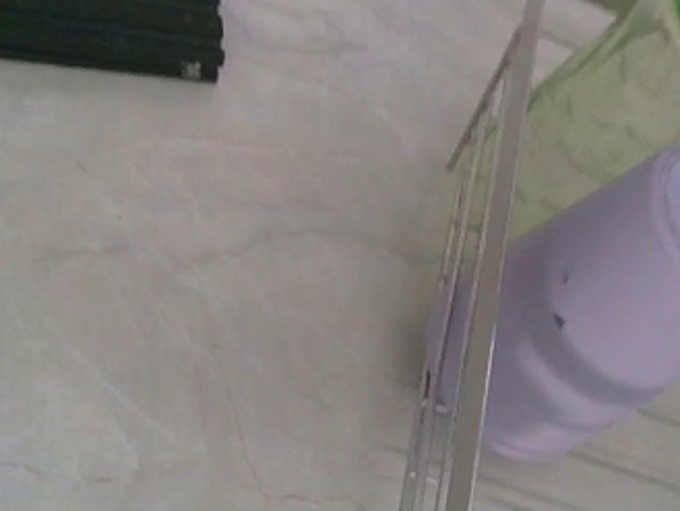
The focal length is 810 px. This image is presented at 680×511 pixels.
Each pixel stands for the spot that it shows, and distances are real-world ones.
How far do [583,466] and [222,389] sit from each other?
0.555ft

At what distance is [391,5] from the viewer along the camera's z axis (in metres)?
0.452

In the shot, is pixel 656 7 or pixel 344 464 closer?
pixel 656 7

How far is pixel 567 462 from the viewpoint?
36.5cm

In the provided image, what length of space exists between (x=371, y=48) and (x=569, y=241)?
215mm

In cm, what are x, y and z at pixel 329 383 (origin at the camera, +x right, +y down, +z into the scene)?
(-0.4, 5.3, 34.1)

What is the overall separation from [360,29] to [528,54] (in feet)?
0.472

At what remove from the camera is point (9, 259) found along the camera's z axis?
1.039 feet

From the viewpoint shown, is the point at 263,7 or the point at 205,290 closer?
the point at 205,290

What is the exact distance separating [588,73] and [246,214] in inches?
6.13

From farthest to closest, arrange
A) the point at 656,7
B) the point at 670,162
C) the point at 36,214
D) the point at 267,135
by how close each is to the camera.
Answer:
the point at 267,135 > the point at 36,214 > the point at 656,7 > the point at 670,162

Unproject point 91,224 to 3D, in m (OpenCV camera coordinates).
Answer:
(-0.100, -0.013, 0.334)

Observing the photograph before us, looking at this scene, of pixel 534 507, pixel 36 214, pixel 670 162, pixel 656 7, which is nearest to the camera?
pixel 670 162

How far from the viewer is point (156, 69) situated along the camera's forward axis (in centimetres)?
37.0

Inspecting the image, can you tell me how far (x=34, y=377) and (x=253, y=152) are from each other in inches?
5.49

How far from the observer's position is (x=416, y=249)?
1.268 feet

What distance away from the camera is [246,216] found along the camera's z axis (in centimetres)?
36.1

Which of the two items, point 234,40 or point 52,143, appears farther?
point 234,40

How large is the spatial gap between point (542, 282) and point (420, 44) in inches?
8.73

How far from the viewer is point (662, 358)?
0.252 meters

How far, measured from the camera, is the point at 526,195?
33.9 centimetres

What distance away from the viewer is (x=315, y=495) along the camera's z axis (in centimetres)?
31.8

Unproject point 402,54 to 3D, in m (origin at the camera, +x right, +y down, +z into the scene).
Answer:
(0.034, -0.109, 0.439)
